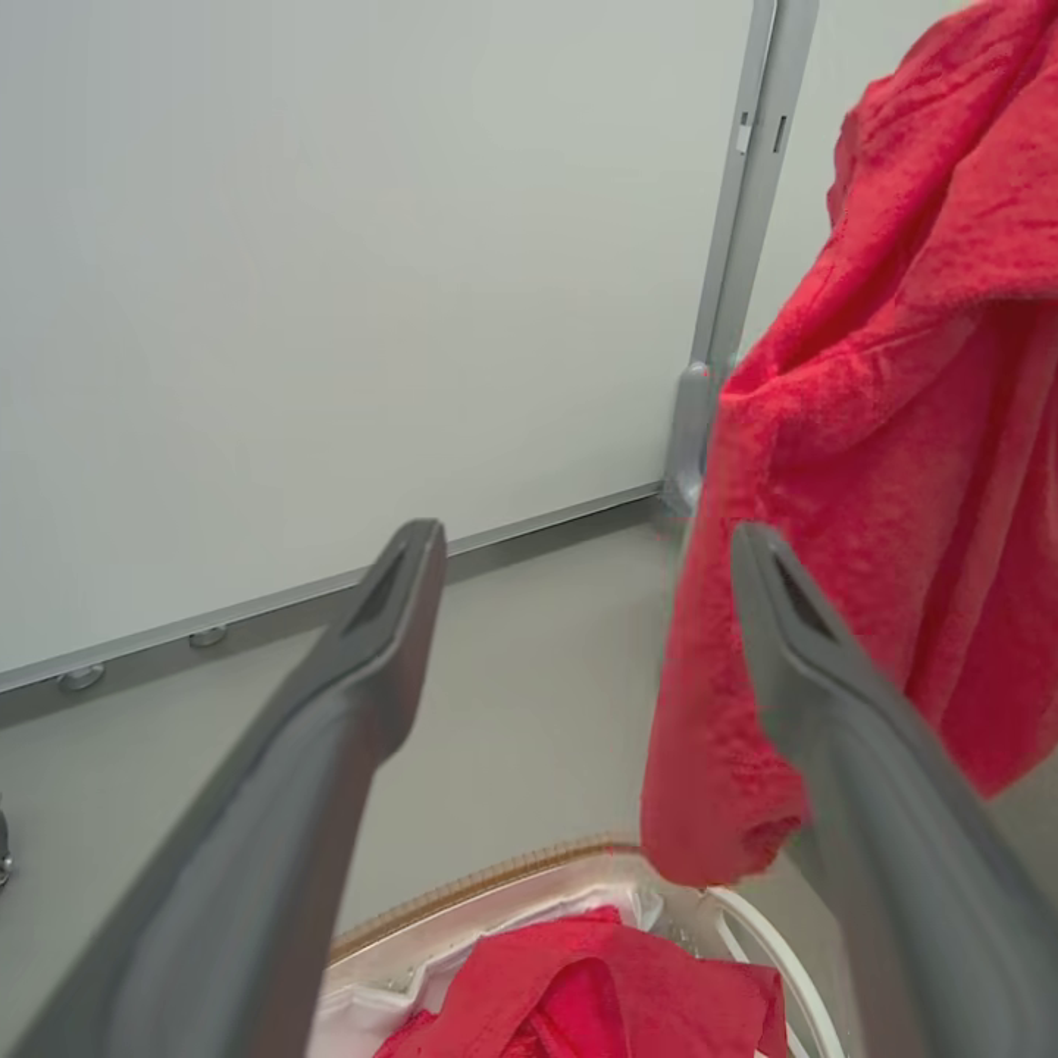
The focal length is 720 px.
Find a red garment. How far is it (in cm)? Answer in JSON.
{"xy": [575, 986], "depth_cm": 35.8}
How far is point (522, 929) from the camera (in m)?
0.40
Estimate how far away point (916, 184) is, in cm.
16.2
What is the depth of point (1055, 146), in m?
0.14
